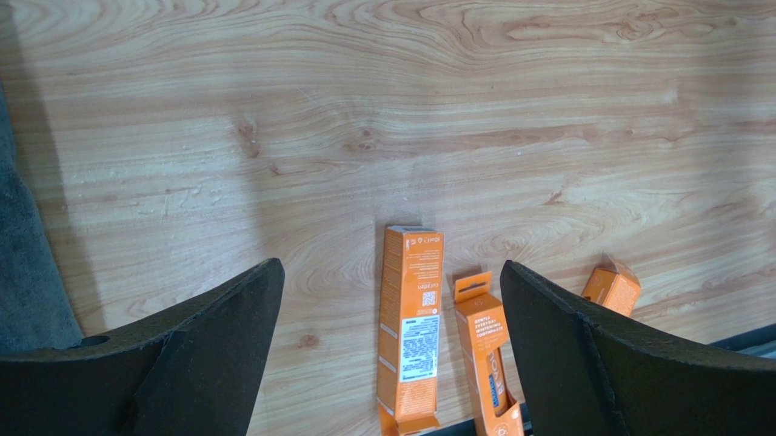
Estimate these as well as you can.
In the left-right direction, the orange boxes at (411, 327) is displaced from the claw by 1.5 centimeters to the right.
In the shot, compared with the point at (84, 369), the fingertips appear higher.
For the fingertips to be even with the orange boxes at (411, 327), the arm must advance 5.5 centimeters.
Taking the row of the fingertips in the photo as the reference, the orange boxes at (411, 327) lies below it.
